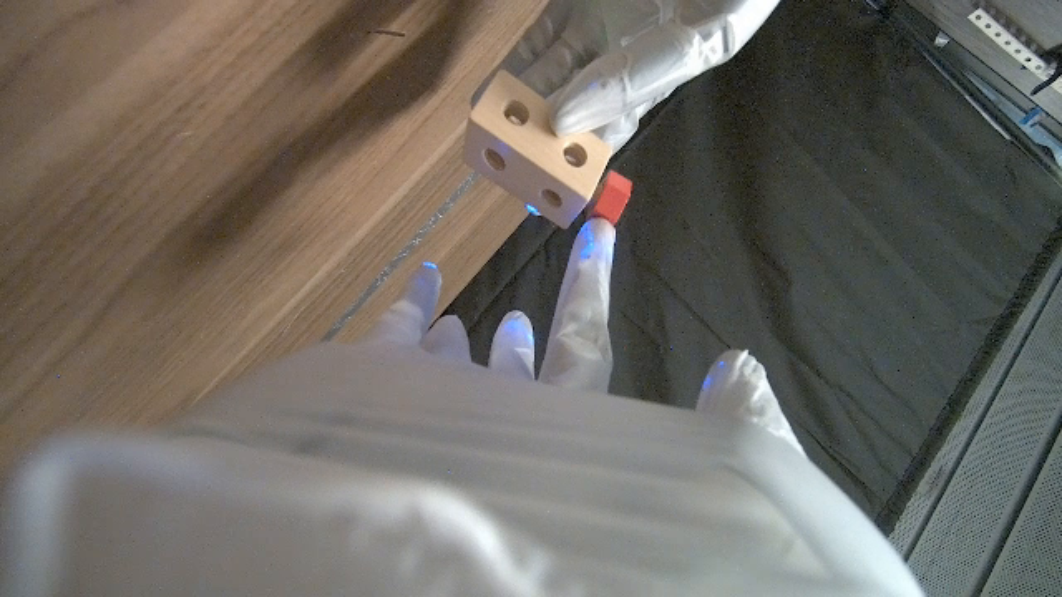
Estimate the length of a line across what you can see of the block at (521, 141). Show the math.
Physical size: about 5.8 cm
Opposite edges: (474, 108), (593, 193)
Size in the image = sqrt((593 - 474)^2 + (193 - 108)^2) = 146 px
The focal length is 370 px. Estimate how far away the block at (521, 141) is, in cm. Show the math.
Depth = focal length * physical size / size in the image = 370 * 5.8 / 146 = 14.7 cm
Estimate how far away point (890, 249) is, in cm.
71.1
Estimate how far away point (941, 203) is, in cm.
72.9
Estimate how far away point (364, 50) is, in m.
0.207
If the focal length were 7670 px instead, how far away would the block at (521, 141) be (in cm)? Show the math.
Depth = focal length * physical size / size in the image = 7670 * 5.8 / 146 = 304.7 cm
